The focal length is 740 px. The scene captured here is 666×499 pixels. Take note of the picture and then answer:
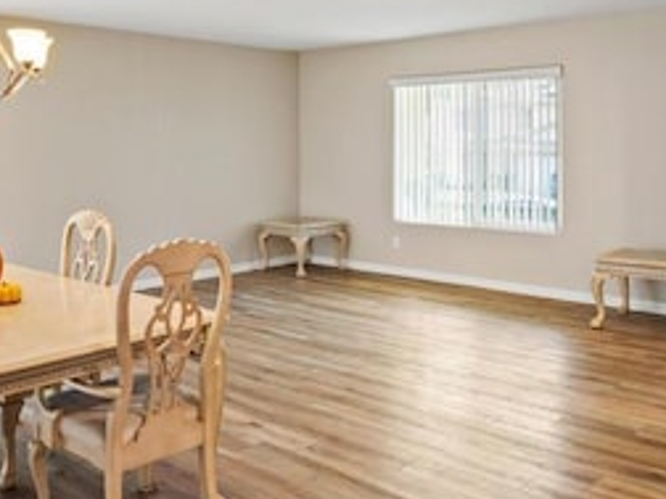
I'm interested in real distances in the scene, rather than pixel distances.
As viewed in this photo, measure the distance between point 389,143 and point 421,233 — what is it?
998mm

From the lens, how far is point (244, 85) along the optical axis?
7.85 meters

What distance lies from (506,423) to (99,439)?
2146mm

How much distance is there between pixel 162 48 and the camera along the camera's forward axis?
697 cm

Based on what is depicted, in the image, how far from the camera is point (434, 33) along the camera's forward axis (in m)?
7.10

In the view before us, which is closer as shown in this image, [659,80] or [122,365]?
[122,365]

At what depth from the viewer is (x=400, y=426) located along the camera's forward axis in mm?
3844

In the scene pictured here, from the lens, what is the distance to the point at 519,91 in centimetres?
686

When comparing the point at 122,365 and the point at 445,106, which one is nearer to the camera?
the point at 122,365

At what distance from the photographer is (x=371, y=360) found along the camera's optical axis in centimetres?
495

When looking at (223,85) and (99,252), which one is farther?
(223,85)

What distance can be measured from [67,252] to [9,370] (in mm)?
1721

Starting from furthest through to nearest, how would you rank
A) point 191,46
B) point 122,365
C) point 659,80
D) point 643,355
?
point 191,46
point 659,80
point 643,355
point 122,365

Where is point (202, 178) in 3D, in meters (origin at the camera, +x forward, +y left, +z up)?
(7.55, 1.37, 0.76)

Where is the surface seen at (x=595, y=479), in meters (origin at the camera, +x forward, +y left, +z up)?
(3.31, -1.06, -0.91)

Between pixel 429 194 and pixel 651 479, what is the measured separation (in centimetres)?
459

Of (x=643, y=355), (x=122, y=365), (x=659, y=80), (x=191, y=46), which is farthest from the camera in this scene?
(x=191, y=46)

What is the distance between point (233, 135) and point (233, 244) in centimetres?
116

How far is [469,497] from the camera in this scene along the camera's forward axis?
3.12 m

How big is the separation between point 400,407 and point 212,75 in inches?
181

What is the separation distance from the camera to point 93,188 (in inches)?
258

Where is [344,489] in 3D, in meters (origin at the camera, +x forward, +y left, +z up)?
(3.16, -0.03, -0.94)

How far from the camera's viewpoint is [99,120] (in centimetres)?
650
